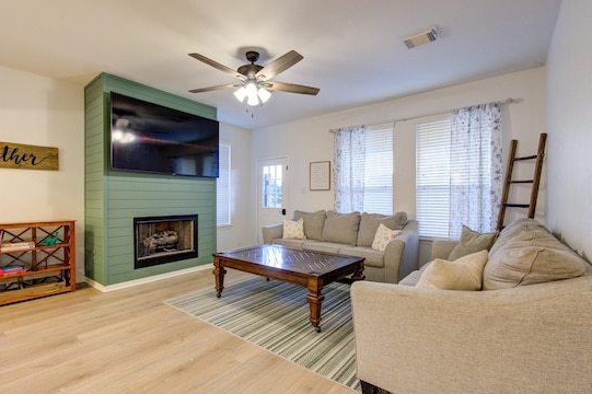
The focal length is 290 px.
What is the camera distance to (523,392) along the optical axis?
1.30m

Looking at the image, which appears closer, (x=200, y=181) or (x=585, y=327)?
(x=585, y=327)

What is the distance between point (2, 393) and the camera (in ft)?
5.34

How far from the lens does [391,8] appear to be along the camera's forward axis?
7.72 feet

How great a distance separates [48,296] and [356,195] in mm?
4361

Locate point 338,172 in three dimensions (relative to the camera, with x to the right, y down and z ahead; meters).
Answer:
(0.70, -0.42, 4.98)

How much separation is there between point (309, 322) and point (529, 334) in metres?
1.78

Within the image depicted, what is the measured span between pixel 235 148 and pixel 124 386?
15.7 feet

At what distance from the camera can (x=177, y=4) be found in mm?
2202

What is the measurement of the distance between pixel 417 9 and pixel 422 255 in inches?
122

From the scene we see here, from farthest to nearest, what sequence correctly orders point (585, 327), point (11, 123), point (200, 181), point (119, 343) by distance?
point (200, 181) → point (11, 123) → point (119, 343) → point (585, 327)

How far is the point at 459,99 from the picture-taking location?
3.99 m

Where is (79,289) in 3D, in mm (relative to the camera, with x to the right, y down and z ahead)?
(-2759, 1174, 3476)

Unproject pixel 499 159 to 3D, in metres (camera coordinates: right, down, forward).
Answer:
(2.44, -0.45, 3.68)

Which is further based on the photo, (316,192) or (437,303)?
(316,192)

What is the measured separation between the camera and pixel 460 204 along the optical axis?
3.89 metres

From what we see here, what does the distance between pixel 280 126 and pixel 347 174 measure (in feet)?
5.97

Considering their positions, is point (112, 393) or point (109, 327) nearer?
point (112, 393)

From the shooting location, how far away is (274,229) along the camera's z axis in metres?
4.84

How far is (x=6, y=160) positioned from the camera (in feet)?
10.3

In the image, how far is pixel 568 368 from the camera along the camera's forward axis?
1.24 meters

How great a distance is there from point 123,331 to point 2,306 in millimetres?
1654

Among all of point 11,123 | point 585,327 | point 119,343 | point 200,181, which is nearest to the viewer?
point 585,327
